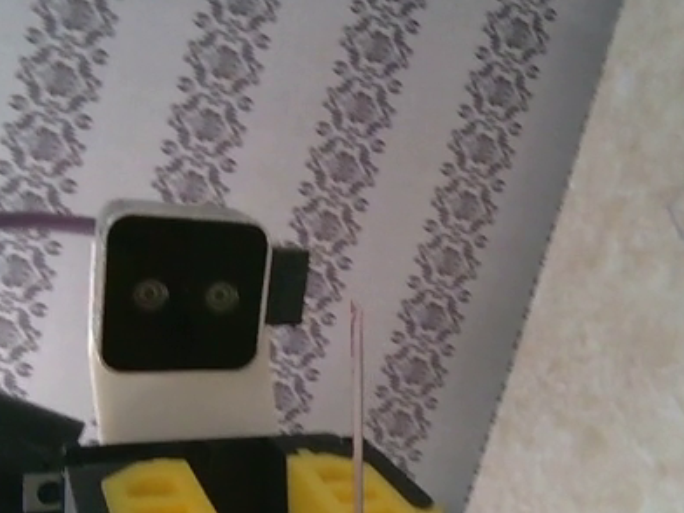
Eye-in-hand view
**Question:** At what distance from the camera does the point at (512, 250) appear? No need to be exact.
**Answer:** Maybe 719 millimetres.

**Question:** Is the point at (478, 423) further away from the camera than the point at (264, 484)?
**Answer:** Yes.

**Question:** Measure the straight-line distance from the point at (74, 58) to the point at (562, 236). No need to be exact.
**Answer:** Estimated: 472 millimetres.

**Question:** How do the point at (613, 423) and the point at (123, 74) compare, which is closer to the camera?
**Answer:** The point at (613, 423), it seems.

**Question:** Please tell me the depth of the point at (74, 58) as seen from the camera. No need to be exact.
**Answer:** Around 637 millimetres.

**Question:** I'd like the distance from the camera to the point at (562, 236). No need to be exact.
**Answer:** It's roughly 633 millimetres from the lens.

